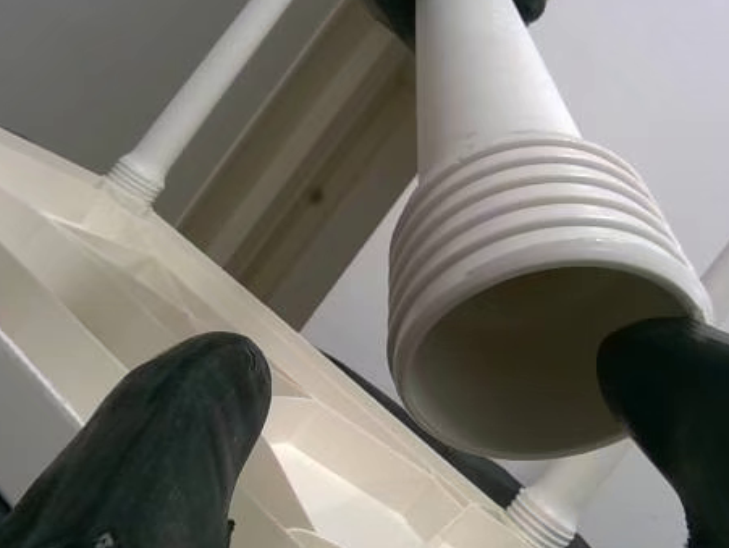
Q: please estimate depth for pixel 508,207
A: Roughly 88 mm.
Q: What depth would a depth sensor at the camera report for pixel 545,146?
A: It's roughly 97 mm from the lens.
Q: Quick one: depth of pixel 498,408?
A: 105 mm from the camera.
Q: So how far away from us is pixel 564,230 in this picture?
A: It's 83 mm away.
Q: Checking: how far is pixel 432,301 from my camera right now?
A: Estimated at 85 mm.
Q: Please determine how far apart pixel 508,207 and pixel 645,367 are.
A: The distance is about 28 mm.
